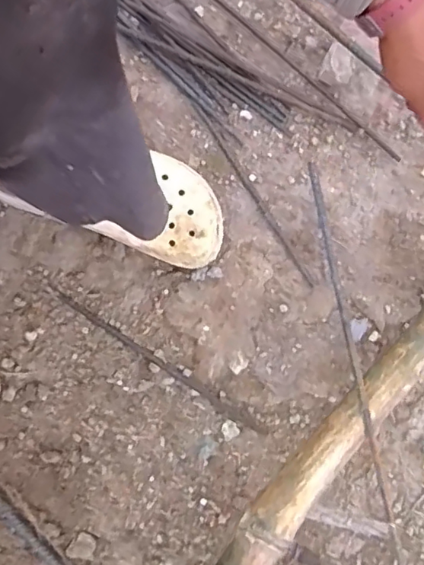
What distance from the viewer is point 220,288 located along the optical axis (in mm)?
627

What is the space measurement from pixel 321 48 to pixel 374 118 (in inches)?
4.16

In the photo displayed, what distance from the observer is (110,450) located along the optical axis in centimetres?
64.7

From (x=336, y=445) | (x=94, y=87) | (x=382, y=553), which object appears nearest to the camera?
(x=94, y=87)

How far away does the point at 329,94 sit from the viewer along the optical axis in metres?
0.639

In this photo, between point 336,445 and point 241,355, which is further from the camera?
point 241,355

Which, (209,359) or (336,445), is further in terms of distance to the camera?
(209,359)

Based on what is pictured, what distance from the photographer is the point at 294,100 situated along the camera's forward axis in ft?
2.083

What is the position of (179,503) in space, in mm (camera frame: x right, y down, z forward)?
(-36, 260, 635)

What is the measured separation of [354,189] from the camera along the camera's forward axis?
2.080 ft

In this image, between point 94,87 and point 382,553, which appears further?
point 382,553

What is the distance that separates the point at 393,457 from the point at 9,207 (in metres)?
0.535

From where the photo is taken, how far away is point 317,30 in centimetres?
63.6

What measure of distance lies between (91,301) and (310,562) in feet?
1.309

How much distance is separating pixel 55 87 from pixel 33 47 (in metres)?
0.044

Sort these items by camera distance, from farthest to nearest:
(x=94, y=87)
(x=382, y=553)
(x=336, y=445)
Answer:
1. (x=382, y=553)
2. (x=336, y=445)
3. (x=94, y=87)

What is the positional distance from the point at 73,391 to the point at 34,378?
0.046m

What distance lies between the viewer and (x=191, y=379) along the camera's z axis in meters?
0.644

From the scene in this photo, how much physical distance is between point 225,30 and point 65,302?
372mm

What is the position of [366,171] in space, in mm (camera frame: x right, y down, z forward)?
(192, -137, 639)

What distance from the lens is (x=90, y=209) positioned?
52.5 centimetres

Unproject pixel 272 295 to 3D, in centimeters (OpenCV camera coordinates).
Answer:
(7.3, 1.6, 63.1)

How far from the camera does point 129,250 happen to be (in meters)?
0.629
